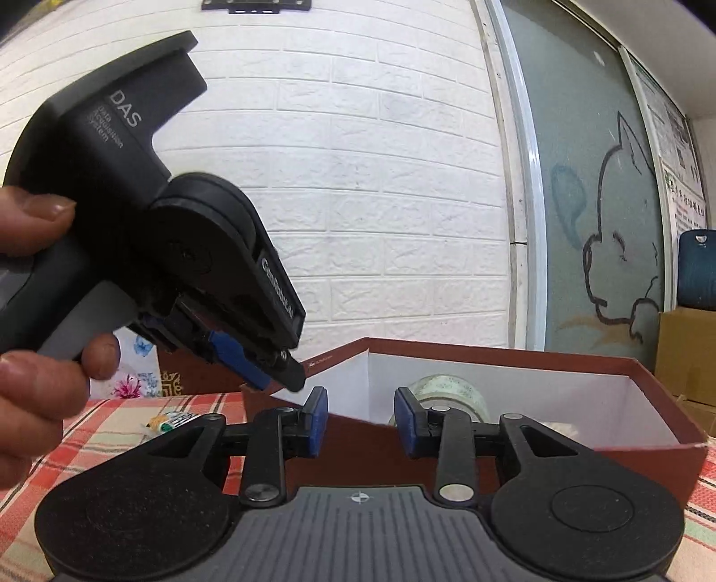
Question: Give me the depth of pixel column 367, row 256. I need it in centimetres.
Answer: Approximately 56.4cm.

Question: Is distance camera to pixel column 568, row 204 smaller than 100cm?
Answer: Yes.

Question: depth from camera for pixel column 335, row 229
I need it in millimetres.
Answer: Approximately 542mm.

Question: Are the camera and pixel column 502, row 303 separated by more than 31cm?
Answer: Yes.

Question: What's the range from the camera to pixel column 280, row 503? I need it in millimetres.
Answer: Approximately 53mm.

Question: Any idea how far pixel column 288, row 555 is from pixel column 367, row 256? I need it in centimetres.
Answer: Approximately 54.2cm.

